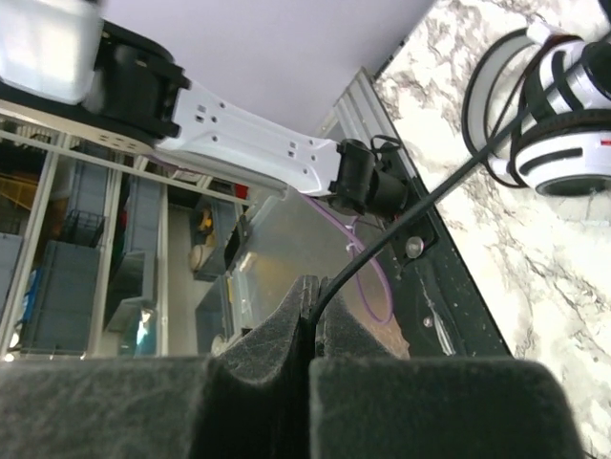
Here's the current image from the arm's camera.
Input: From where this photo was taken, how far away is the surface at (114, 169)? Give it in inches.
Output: About 103.2 inches.
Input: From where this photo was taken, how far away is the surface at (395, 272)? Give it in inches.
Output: About 22.7 inches.
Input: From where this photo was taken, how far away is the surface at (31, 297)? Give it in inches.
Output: About 74.4 inches.
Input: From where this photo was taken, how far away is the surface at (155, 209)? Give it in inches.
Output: About 102.7 inches.
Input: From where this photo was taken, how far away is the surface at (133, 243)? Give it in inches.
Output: About 93.6 inches.
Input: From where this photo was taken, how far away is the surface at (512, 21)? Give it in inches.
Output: About 19.6 inches.
